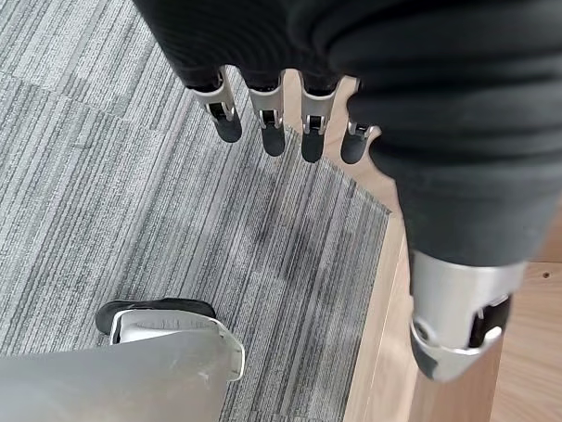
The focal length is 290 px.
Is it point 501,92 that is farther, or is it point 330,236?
point 330,236

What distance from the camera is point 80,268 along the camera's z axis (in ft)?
1.57

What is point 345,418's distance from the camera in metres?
0.58

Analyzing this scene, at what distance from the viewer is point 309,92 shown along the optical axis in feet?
0.46

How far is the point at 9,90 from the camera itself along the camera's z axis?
1.574ft

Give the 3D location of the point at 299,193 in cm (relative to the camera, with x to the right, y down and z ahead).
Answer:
(3.9, -3.7, 60.8)

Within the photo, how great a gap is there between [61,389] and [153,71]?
0.56 m

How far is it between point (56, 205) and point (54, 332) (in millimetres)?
201

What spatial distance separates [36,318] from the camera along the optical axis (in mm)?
454

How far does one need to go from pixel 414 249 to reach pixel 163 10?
8.1 cm

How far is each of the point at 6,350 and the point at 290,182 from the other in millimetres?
539

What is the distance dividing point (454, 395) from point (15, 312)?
83.2cm

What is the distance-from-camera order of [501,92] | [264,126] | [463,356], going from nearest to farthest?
[501,92] → [463,356] → [264,126]

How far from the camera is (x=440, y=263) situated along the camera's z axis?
62mm

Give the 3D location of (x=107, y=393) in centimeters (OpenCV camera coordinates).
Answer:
(-7.1, 7.5, 11.7)

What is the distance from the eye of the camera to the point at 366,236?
2.128ft

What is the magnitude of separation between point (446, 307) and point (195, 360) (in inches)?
6.48

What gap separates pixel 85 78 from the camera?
515mm

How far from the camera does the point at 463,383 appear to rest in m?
0.60

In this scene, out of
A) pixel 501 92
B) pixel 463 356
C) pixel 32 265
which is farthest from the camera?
pixel 32 265

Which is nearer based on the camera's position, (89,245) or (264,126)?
(264,126)

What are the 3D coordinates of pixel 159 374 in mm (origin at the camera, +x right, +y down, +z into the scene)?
(-63, 85, 148)

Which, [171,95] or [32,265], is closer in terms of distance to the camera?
[32,265]
